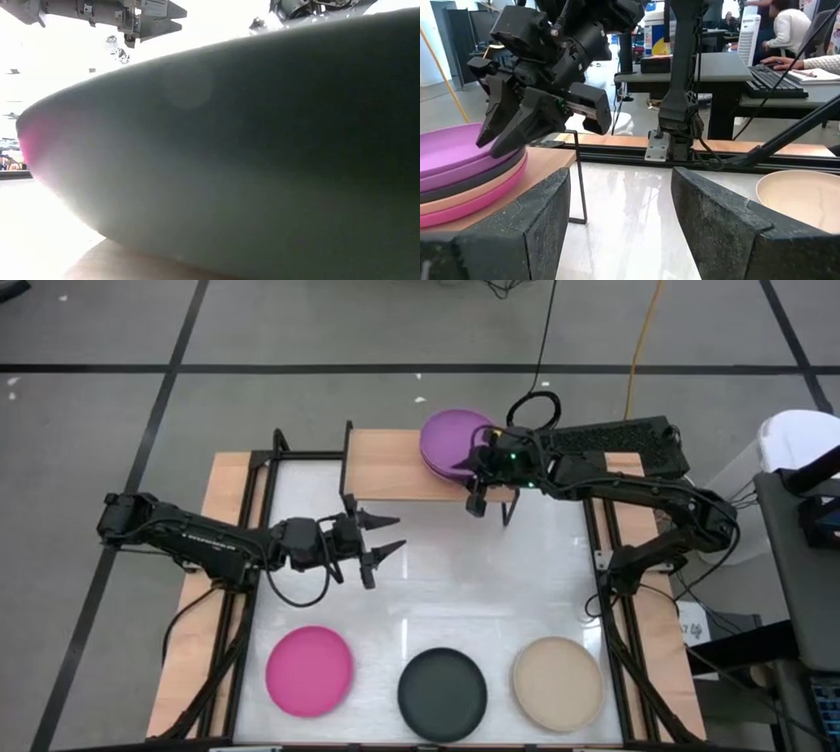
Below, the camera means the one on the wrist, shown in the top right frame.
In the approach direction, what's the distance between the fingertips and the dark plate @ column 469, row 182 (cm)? The dark plate @ column 469, row 182 is 13.1 centimetres ahead.
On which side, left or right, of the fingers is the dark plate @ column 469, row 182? Pretty sure it's left.
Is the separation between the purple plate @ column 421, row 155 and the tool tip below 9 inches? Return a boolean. false
